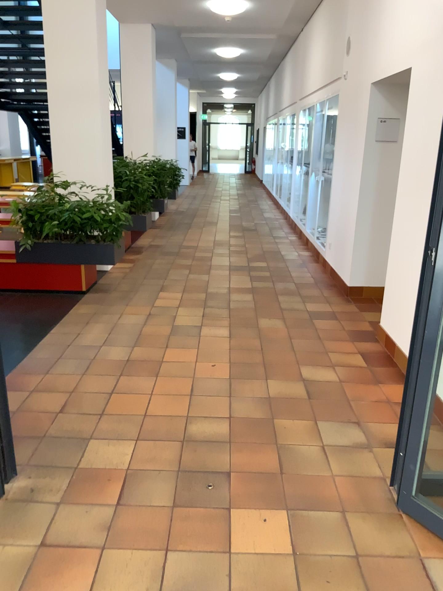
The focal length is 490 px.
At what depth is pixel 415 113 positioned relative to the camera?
3.46 metres

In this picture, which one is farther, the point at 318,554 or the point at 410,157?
the point at 410,157

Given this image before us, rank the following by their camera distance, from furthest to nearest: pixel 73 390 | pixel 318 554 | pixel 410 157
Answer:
pixel 410 157 → pixel 73 390 → pixel 318 554

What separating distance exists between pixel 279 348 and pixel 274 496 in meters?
1.73

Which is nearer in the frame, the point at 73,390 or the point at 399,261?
the point at 73,390

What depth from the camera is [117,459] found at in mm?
2512

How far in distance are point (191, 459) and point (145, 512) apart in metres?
0.42

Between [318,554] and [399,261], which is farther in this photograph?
[399,261]

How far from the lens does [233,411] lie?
300 cm

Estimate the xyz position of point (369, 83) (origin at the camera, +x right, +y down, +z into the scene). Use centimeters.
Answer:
(134, -186, 447)

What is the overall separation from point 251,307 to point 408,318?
5.56 ft

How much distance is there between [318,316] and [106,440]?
102 inches

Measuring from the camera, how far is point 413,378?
7.00ft

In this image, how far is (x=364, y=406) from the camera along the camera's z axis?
10.1 feet

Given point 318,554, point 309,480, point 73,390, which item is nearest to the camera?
point 318,554

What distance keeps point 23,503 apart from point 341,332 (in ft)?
9.47

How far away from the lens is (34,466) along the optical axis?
2438 mm

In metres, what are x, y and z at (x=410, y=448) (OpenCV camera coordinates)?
(0.81, 0.67, 2.10)

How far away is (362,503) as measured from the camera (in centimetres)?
225

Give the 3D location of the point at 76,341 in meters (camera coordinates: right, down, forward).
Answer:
(-1.16, 0.42, 3.96)

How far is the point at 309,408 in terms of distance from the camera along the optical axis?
3.03m

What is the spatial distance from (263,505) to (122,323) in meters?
2.51

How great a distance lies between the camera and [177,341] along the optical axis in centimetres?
401
